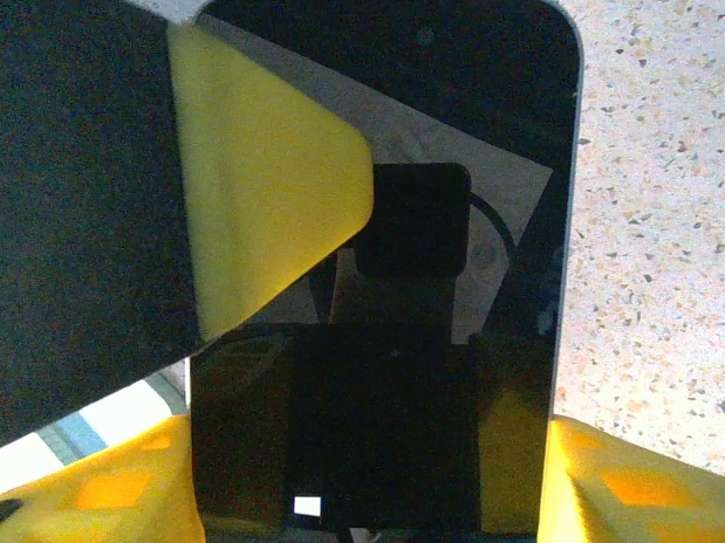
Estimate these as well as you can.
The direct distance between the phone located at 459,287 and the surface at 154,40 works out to 6.0 cm.
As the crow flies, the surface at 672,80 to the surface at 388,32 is 12.7 cm.
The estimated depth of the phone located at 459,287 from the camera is 8.4 cm.
